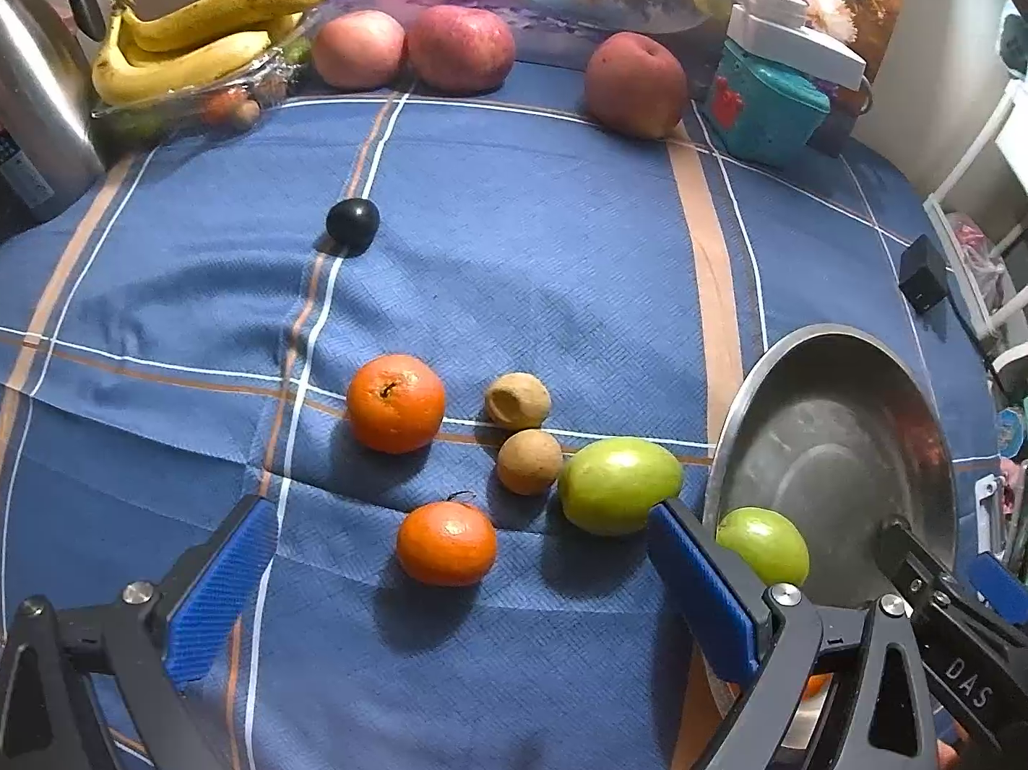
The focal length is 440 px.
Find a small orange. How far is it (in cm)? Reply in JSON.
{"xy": [396, 399], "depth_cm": 16.4}
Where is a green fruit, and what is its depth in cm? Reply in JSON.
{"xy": [608, 486], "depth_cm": 15.1}
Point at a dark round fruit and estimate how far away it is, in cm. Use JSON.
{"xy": [351, 223], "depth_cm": 21.5}
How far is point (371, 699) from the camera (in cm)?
14.4
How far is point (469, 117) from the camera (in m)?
0.27
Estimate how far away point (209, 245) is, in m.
0.23
